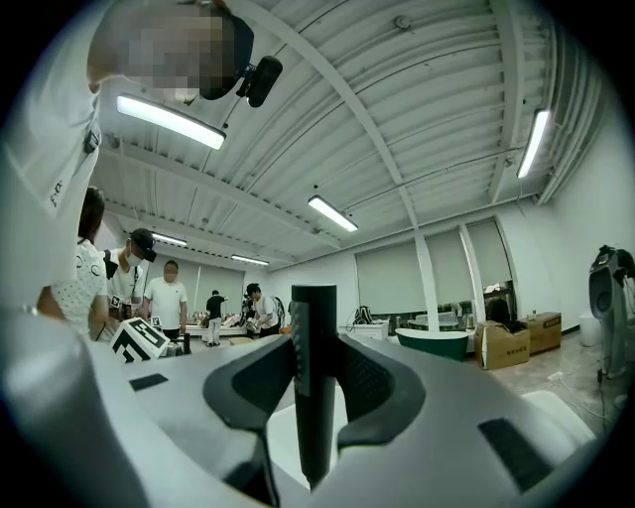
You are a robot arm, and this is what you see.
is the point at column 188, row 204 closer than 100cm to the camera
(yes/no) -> No.
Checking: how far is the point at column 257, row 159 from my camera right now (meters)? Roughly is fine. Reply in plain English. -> Looking through the camera, the point at column 257, row 159 is about 1.52m away.
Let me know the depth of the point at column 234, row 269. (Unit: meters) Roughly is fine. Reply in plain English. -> Measured from the camera, the point at column 234, row 269 is 4.97m away.
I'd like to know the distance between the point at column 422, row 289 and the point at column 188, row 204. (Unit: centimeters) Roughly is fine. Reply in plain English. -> Between the point at column 422, row 289 and the point at column 188, row 204, the distance is 478cm.
